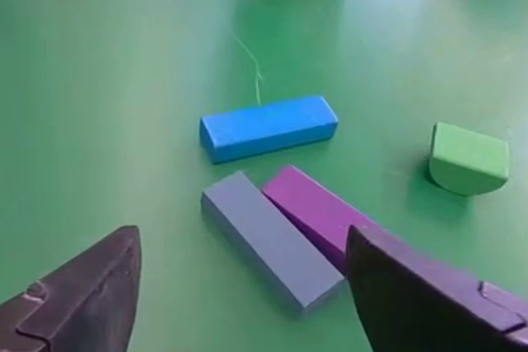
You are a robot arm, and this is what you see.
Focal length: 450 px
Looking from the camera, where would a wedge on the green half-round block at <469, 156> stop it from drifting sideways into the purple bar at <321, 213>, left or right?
Left
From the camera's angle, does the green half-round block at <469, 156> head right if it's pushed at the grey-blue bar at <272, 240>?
No
